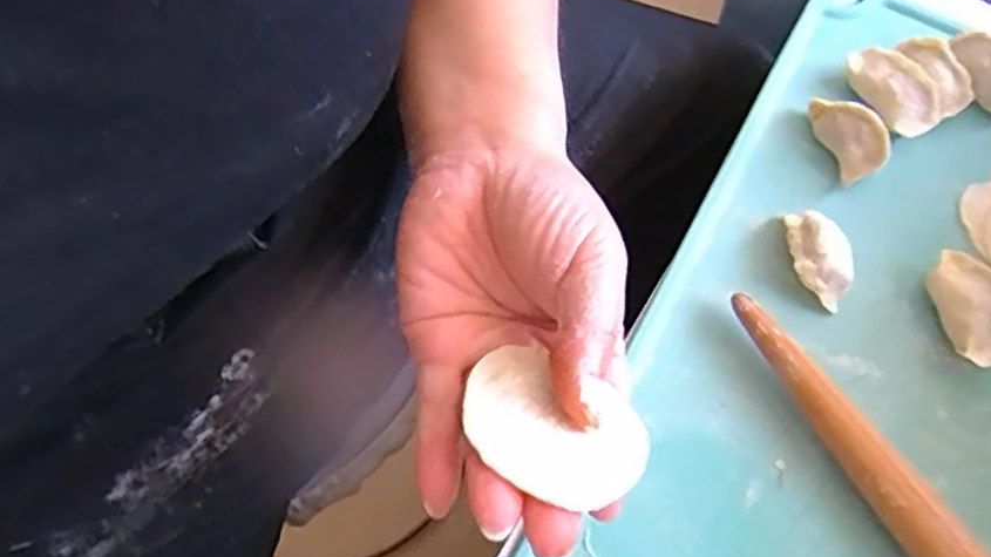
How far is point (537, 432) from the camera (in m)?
0.21
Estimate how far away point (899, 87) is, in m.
0.40
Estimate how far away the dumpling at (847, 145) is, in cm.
39.9
